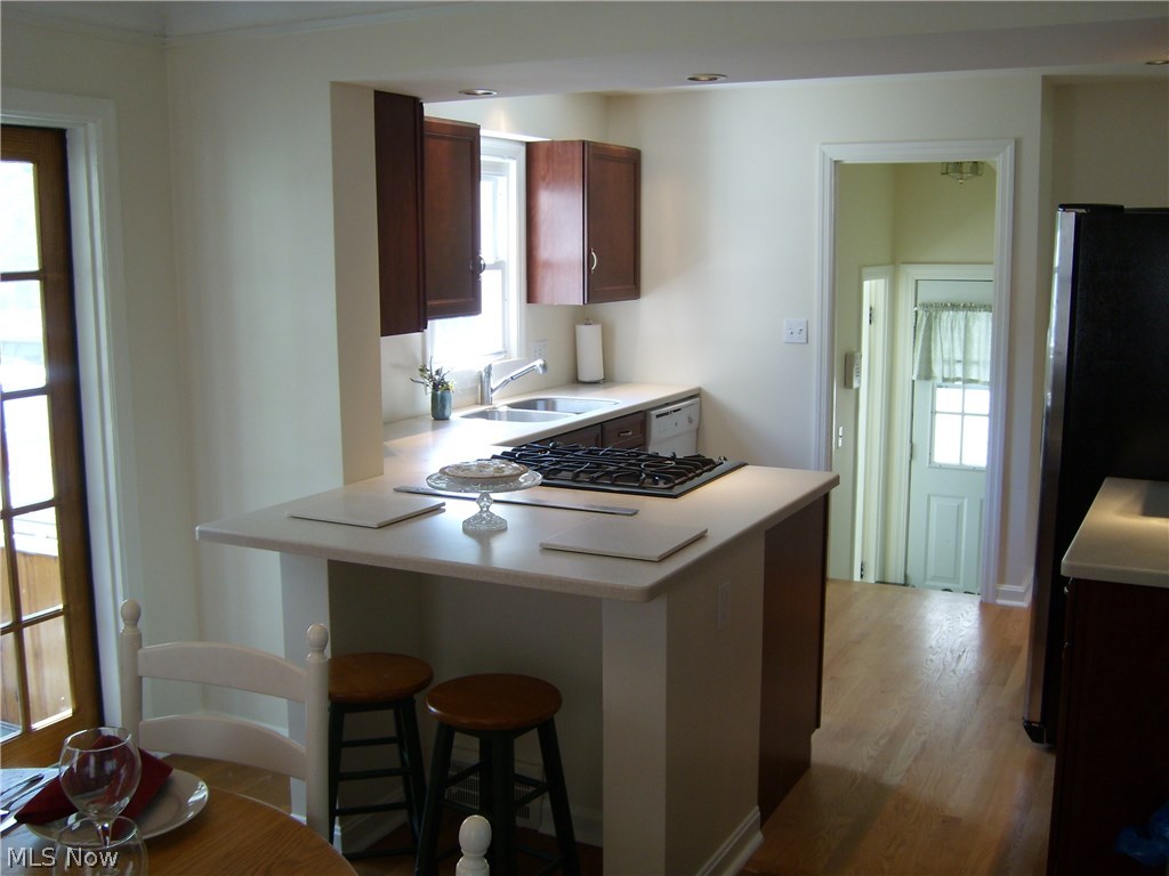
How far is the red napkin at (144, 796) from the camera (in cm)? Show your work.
Endpoints: (15, 817), (171, 771)
Physical span ≈ 25.8 cm
Span in pixels = √((171 - 15)² + (817 - 771)²) = 163 px
Focal length ≈ 1180 px
Depth = focal length · physical span / span in pixels = 1180 · 25.8 / 163 = 186.8 cm
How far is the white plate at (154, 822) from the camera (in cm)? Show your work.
Endpoints: (49, 838), (199, 777)
Physical span ≈ 25.8 cm
Span in pixels = √((199 - 49)² + (838 - 777)²) = 162 px
Depth = focal length · physical span / span in pixels = 1180 · 25.8 / 162 = 187.9 cm
